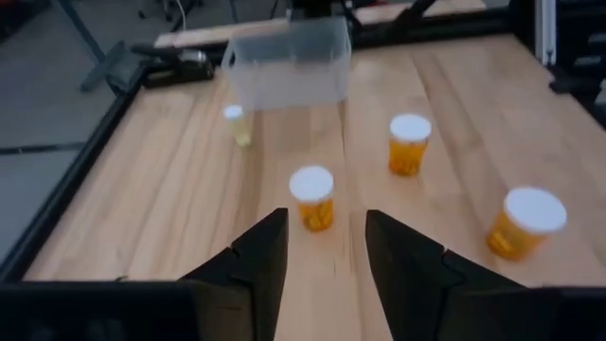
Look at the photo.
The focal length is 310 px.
pixel 61,116 depth: 2165 mm
closest to lens, pixel 143,62 or pixel 23,114: pixel 143,62
pixel 330,301 distance from viewpoint: 299 mm
depth gap pixel 279,88 vs pixel 331,185: 168 mm
pixel 219,34 z distance from camera: 717 mm
pixel 279,88 distance from pixel 331,185: 230 mm
pixel 219,34 to pixel 23,114 straight line: 2420 mm
